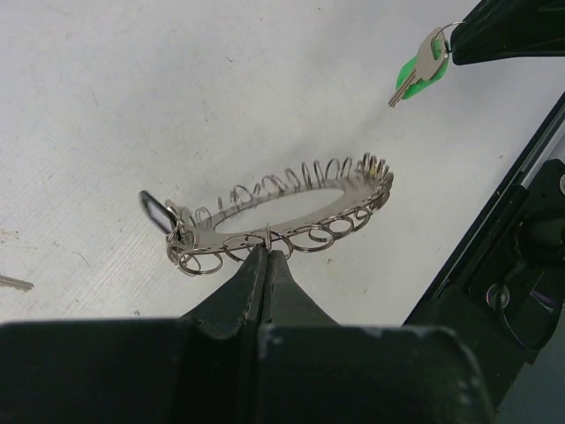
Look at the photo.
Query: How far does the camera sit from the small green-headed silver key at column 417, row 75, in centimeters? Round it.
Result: ~20 centimeters
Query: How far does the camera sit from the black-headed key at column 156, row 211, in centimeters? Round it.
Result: ~32 centimeters
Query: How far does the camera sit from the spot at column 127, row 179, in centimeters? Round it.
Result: ~32 centimeters
